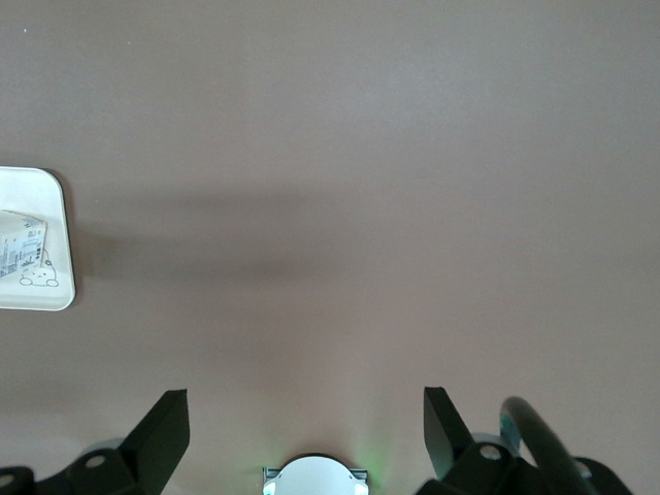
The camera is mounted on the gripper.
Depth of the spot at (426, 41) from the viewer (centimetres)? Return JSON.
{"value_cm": 51.8}
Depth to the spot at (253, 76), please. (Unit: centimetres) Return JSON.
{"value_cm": 53.4}
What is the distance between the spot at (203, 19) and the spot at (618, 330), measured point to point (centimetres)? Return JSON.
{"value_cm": 76.5}
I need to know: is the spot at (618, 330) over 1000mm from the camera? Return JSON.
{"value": false}
